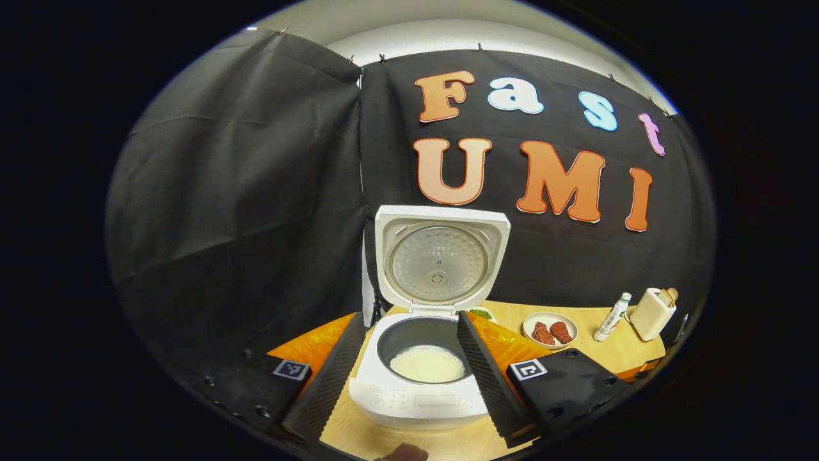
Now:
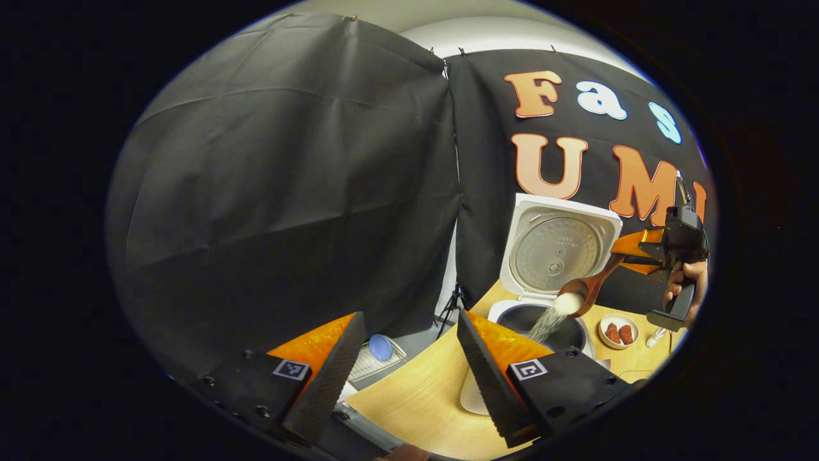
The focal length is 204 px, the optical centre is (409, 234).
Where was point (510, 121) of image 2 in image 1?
[413, 127]
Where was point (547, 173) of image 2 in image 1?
[449, 177]
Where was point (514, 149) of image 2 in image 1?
[415, 155]
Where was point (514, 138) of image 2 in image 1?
[416, 144]
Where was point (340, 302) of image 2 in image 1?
[254, 323]
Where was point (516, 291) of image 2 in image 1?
[403, 304]
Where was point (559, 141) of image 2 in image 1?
[461, 143]
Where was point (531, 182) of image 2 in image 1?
[433, 187]
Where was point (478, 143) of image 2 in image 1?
[381, 152]
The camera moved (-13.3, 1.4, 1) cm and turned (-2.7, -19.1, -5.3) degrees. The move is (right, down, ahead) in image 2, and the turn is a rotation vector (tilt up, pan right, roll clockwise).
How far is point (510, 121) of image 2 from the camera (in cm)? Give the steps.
Same point in image 1: (413, 127)
Lens distortion: too large to triangulate
Estimated depth ≈ 74.1 cm
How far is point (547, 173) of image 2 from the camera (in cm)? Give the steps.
Same point in image 1: (449, 177)
Lens distortion: too large to triangulate
Estimated depth ≈ 68.2 cm
